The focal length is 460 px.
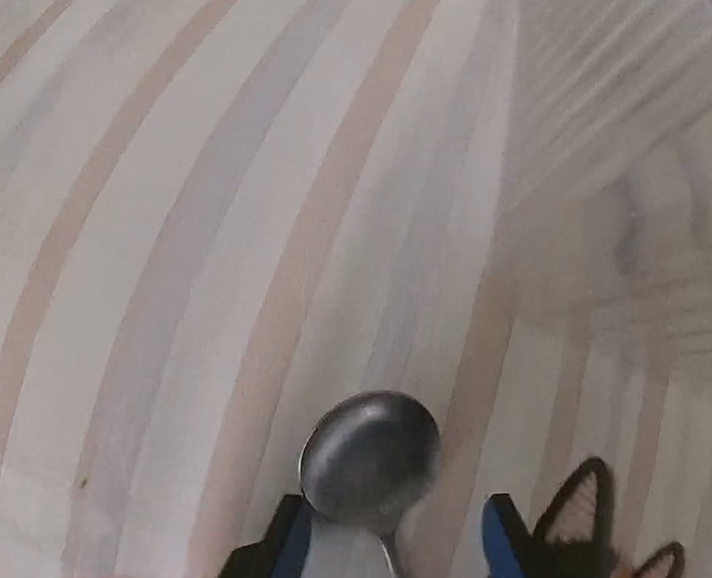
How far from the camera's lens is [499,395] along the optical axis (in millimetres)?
155

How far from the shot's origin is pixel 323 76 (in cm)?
17.6

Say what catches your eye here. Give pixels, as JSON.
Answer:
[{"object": "small steel spoon", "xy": [371, 453]}]

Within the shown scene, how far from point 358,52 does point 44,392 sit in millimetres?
177

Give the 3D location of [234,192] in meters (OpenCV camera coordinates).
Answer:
(-0.042, -0.035, 0.154)

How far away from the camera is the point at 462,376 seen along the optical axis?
154 millimetres

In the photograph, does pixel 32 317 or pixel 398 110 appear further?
pixel 398 110

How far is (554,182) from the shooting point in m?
0.187

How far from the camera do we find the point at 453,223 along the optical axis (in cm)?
16.9

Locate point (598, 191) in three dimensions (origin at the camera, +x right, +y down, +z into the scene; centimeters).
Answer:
(11.1, -5.1, 19.3)

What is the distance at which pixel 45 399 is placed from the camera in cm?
12.2

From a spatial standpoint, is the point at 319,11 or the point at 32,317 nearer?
the point at 32,317

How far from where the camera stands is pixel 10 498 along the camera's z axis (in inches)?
4.30

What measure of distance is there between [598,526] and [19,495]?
220mm

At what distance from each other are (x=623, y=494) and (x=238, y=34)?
0.843ft

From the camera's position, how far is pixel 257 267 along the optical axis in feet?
0.488

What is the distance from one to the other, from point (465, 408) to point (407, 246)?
0.061m

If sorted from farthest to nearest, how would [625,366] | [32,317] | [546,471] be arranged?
[625,366] → [546,471] → [32,317]
